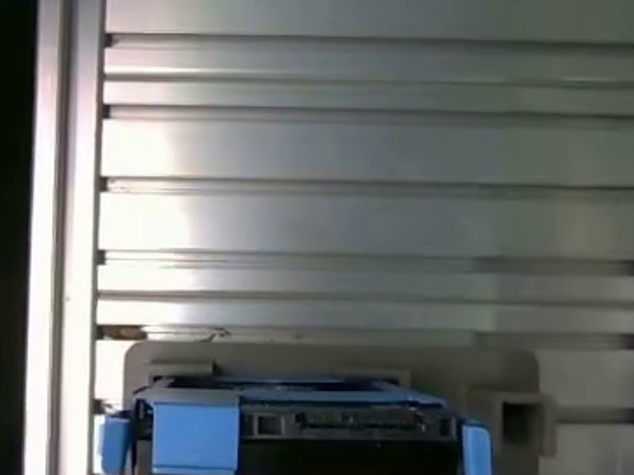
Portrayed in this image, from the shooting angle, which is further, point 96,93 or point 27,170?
point 27,170

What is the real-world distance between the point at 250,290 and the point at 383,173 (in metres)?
0.096

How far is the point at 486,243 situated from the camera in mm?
388

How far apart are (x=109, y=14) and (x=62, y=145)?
0.077 metres

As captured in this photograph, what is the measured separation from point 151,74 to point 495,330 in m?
0.233

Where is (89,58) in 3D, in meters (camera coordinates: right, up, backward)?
(-0.124, 0.098, -0.370)

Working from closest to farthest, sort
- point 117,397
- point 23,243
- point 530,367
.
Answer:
point 117,397 → point 530,367 → point 23,243

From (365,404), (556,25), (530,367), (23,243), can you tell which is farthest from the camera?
(23,243)

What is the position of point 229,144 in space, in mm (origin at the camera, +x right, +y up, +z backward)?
(-48, 51, -376)

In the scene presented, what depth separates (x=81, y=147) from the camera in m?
0.365

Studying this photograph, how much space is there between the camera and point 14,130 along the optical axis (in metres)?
1.180

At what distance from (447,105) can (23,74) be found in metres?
1.020

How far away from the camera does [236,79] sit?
1.249 feet

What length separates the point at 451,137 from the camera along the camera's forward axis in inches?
15.44

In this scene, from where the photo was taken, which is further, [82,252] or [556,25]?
[556,25]

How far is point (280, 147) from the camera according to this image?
38.0 cm

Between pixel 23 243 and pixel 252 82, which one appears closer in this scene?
pixel 252 82

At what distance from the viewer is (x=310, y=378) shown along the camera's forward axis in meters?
0.357

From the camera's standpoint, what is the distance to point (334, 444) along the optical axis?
0.696 feet

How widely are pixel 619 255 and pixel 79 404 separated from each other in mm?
302

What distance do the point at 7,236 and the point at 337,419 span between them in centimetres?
109.2

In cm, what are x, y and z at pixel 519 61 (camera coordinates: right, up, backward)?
(11.0, 9.6, -40.2)

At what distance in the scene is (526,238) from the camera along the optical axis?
391 mm
